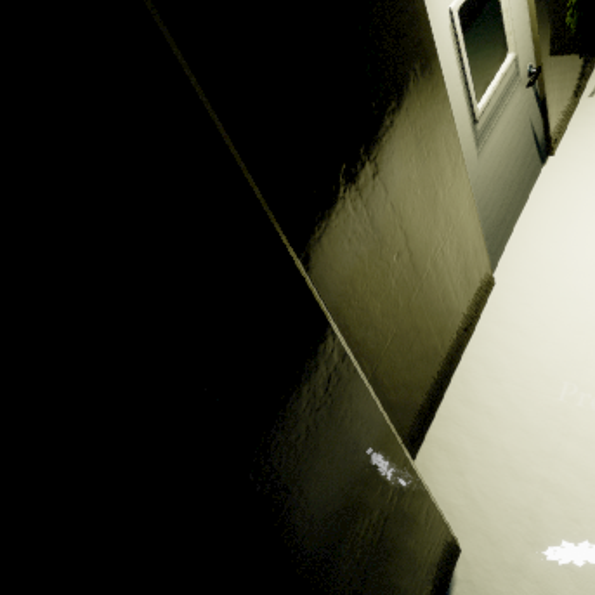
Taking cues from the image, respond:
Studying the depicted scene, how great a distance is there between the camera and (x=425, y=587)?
276 centimetres

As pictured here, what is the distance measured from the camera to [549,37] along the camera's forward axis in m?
4.06

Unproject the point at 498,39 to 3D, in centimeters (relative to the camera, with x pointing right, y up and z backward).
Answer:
(138, 176, -351)

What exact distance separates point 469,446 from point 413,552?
1022mm

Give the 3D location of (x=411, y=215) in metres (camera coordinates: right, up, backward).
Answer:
(0.63, 0.45, -2.90)

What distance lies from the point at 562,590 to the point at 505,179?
2.61 metres

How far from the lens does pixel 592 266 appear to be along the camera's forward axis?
3.84 m

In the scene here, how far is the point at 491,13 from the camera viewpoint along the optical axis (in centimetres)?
335

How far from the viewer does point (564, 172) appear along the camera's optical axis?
4.50m

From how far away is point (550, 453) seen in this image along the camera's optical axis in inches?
126

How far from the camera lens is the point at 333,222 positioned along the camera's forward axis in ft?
7.81

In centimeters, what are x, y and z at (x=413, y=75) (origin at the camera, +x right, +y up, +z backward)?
(60, 112, -264)

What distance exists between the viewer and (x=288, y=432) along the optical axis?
166 cm

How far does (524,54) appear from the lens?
3.86 meters
